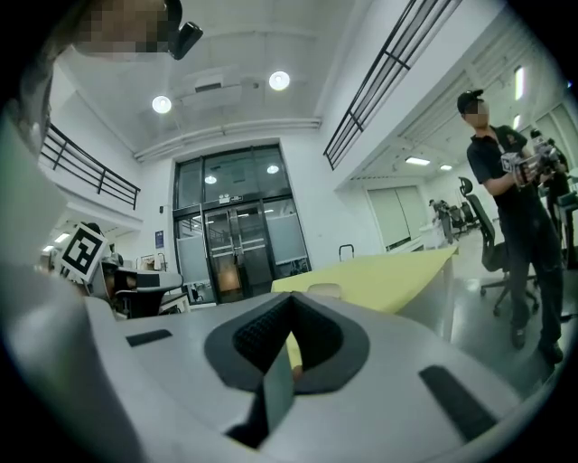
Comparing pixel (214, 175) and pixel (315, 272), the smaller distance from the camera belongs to pixel (315, 272).
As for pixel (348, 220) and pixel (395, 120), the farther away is pixel (348, 220).
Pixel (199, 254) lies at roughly 3.3m from the camera.
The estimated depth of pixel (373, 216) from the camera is 3.7m.
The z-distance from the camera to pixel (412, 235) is 4.0m.
